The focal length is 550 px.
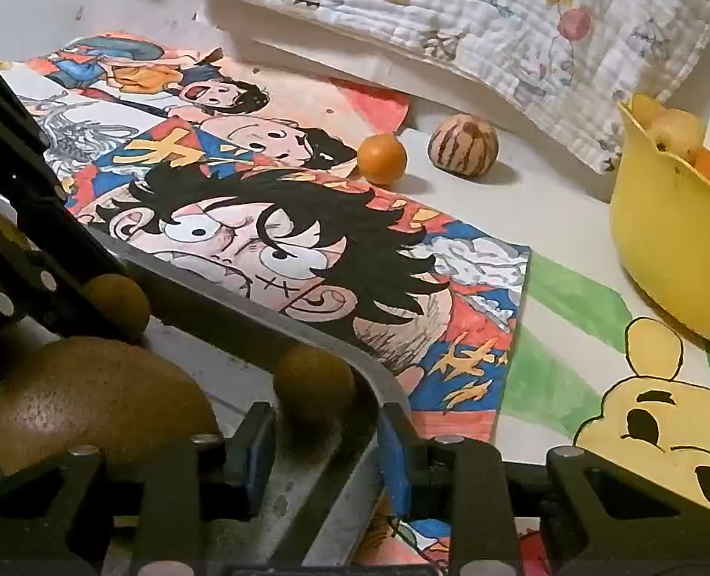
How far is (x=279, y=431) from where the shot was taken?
0.18m

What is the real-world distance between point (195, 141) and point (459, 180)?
195 millimetres

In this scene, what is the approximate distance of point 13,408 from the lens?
120 mm

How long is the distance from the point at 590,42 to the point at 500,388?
0.29 meters

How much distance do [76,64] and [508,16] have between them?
1.261ft

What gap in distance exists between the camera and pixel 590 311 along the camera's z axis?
0.958ft

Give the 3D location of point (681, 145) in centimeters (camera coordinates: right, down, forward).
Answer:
(21.4, -9.2, 30.4)

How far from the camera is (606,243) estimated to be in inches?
14.56

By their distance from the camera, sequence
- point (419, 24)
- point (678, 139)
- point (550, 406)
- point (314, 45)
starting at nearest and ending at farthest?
point (550, 406) < point (678, 139) < point (419, 24) < point (314, 45)

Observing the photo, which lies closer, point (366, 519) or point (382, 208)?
point (366, 519)

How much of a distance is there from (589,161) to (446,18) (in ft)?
0.52

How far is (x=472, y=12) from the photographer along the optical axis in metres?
0.38

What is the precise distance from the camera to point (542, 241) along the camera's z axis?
1.145 feet

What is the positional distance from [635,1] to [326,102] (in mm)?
273

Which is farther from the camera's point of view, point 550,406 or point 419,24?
point 419,24

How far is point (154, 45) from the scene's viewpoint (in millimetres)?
512

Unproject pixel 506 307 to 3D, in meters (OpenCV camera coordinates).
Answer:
(0.074, 0.010, 0.263)

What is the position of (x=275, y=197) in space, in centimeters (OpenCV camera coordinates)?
(-4.6, -5.3, 31.2)

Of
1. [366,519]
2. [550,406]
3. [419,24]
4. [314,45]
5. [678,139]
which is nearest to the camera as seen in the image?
[366,519]

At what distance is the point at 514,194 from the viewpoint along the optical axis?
404mm

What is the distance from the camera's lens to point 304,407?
175 millimetres

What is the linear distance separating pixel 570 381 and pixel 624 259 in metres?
0.13

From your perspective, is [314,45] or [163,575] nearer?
[163,575]
